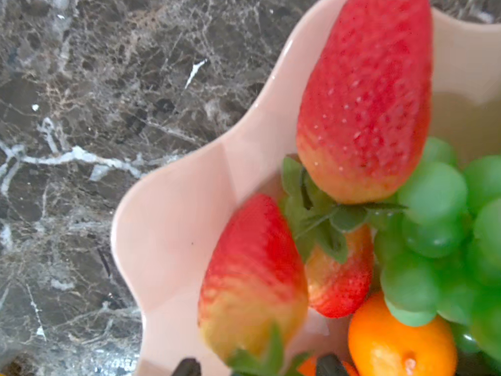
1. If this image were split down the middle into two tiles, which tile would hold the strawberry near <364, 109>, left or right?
right
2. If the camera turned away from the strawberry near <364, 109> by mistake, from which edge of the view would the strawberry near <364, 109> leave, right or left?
right
